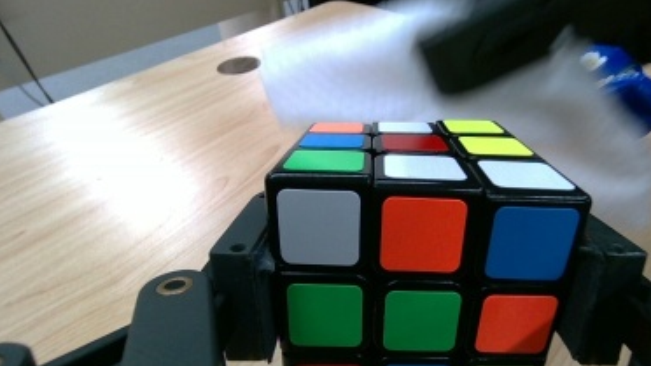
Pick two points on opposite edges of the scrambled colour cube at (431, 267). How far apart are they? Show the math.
Physical size ≈ 5.5 cm
Opposite edges: (278, 269), (570, 266)
Size in the image = √((570 - 278)² + (269 - 266)²) = 292 px
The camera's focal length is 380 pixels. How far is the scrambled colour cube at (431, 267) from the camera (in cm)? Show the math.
Depth = focal length · physical size / size in the image = 380 · 5.5 / 292 = 7.2 cm
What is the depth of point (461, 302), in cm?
7.2
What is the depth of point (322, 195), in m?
0.07
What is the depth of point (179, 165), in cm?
29.2
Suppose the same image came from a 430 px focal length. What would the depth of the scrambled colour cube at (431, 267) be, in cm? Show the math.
Depth = focal length · physical size / size in the image = 430 · 5.5 / 292 = 8.1 cm
